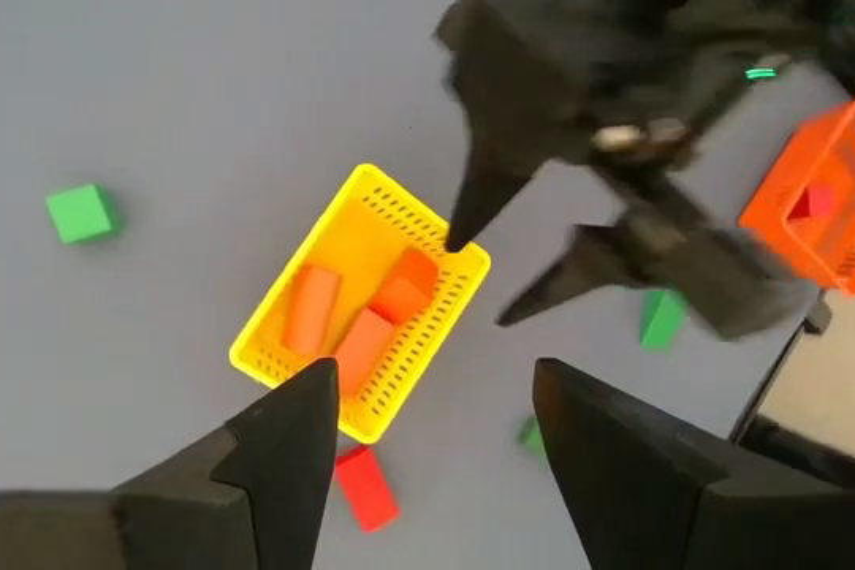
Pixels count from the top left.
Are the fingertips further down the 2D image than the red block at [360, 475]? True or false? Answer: False.
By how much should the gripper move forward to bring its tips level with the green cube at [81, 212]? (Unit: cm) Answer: About 21.5 cm, forward only.
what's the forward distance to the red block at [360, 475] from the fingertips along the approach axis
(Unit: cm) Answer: 22.2 cm forward.
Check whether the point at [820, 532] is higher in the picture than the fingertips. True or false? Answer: False.
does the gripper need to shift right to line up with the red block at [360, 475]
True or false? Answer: false
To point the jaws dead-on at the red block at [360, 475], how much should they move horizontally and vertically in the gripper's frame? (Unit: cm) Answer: Aligning the claw with the red block at [360, 475] in the gripper frame takes 3.4 cm to the left and 21.1 cm down.
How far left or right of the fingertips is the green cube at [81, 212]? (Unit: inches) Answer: Roughly 8.0 in to the left for the green cube at [81, 212].
